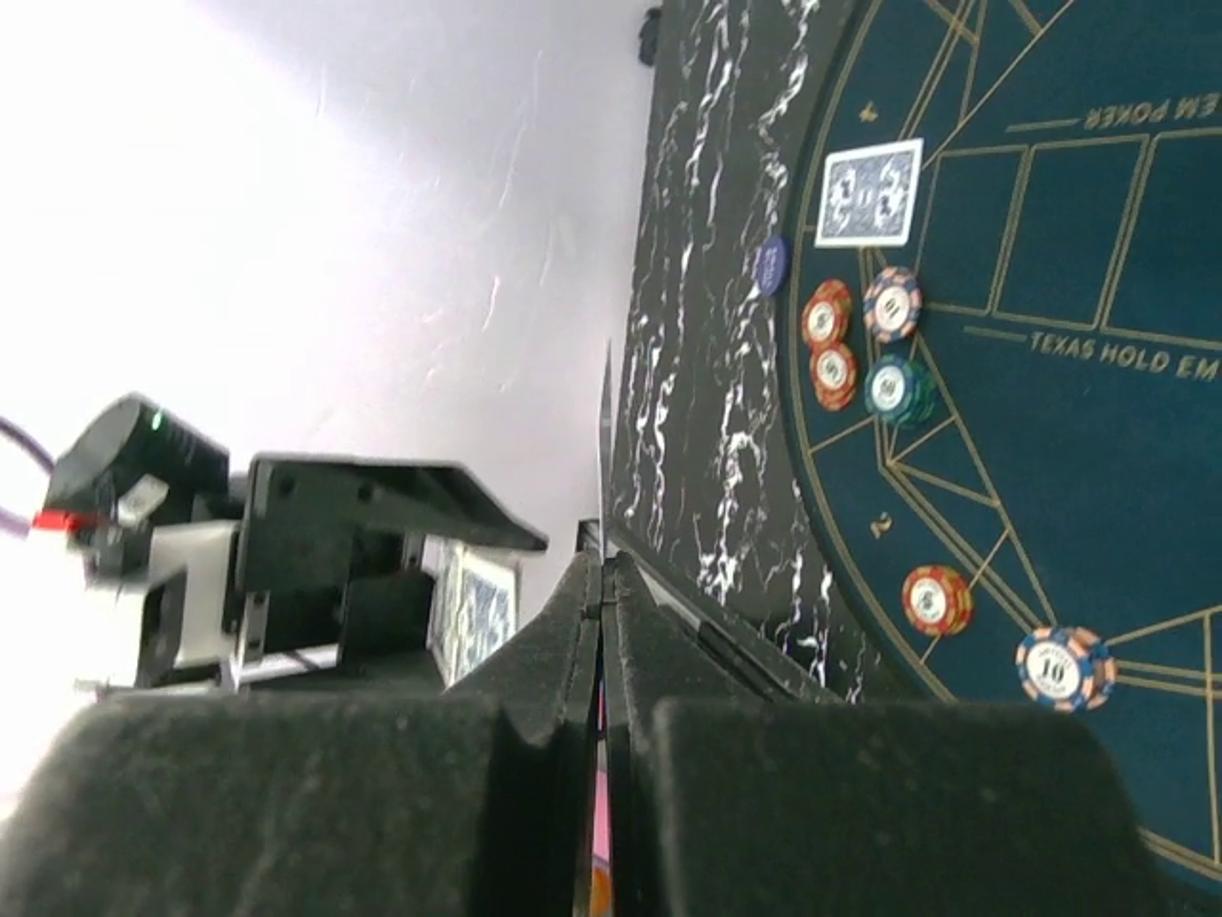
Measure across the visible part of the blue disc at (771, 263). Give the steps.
True size ≈ 4.5 cm
Edges: (767, 295), (776, 236)
Apparent size = √((776 − 767)² + (295 − 236)²) = 60 px
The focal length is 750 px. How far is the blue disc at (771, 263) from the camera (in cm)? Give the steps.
Distance = focal length × true size / apparent size = 750 × 4.5 / 60 = 56.2 cm
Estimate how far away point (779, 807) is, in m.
0.031
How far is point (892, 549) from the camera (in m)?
0.489
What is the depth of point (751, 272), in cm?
62.8
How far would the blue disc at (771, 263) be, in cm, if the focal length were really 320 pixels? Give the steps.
Distance = focal length × true size / apparent size = 320 × 4.5 / 60 = 24.0 cm
